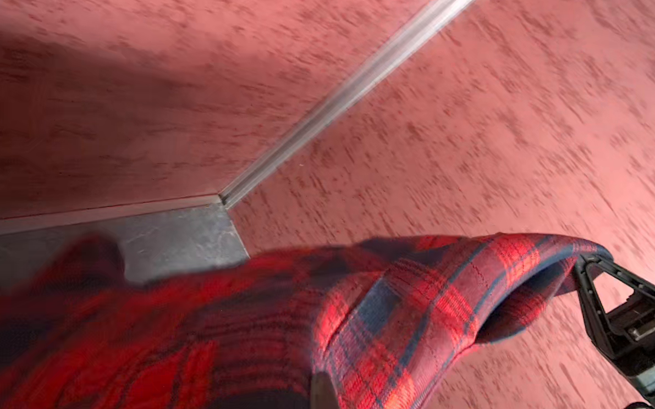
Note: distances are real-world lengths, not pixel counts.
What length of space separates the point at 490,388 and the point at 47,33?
0.817 meters

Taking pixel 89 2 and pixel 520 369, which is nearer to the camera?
pixel 89 2

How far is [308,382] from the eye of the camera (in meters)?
0.090

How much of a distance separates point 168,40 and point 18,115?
0.165m

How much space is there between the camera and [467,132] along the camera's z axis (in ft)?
2.263

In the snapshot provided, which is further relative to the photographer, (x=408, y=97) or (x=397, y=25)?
(x=408, y=97)

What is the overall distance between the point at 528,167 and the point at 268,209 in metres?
0.547

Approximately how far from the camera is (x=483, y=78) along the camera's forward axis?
67.2 centimetres

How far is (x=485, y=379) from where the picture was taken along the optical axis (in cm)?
72.0

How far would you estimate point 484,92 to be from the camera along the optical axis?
673mm

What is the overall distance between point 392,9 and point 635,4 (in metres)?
0.360

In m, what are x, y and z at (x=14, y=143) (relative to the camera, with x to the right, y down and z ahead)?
(-0.345, -0.063, 0.386)

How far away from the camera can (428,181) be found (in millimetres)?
727

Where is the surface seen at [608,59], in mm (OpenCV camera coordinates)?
(437, -214, 596)

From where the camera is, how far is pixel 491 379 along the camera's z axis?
715mm

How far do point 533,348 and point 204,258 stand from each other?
24.44 inches

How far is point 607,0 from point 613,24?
0.036 metres

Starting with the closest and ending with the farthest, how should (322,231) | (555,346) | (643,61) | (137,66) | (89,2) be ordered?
1. (89,2)
2. (137,66)
3. (643,61)
4. (555,346)
5. (322,231)

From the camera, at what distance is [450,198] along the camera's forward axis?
71.3cm

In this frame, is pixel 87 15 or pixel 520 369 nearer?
pixel 87 15

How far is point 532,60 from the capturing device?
25.10 inches

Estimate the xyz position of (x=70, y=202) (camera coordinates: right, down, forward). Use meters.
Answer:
(-0.400, -0.003, 0.553)

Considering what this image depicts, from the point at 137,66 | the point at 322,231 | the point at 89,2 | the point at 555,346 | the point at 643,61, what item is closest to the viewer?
the point at 89,2
